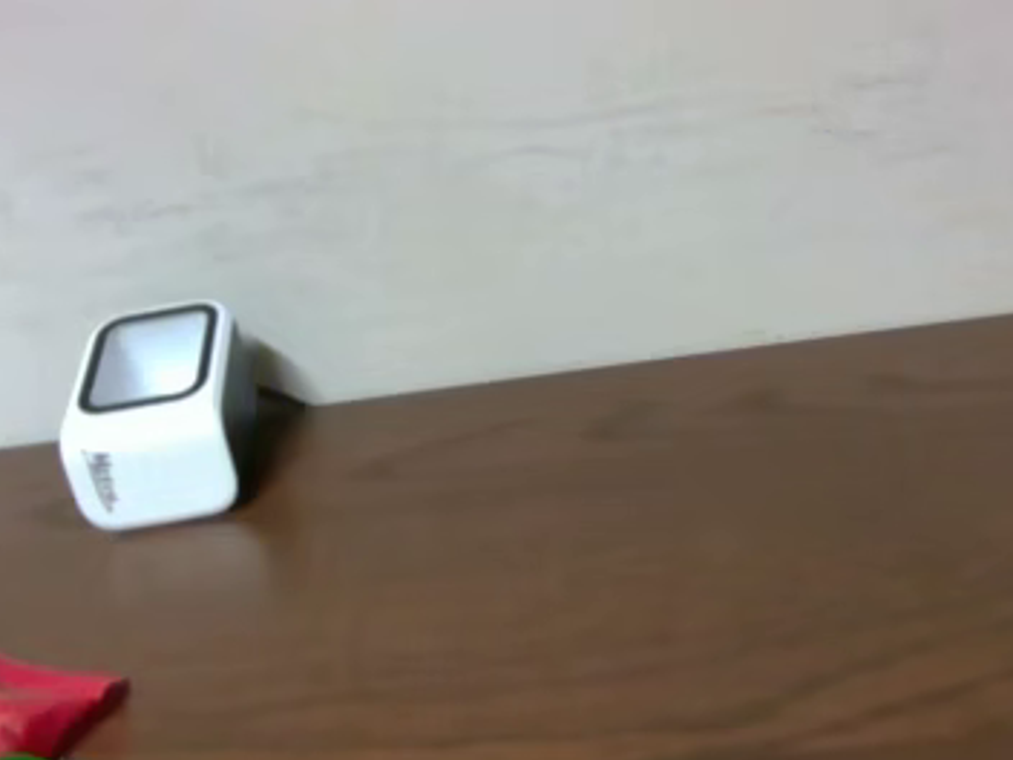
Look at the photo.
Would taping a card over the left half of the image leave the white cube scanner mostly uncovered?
no

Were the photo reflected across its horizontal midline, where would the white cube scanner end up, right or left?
left

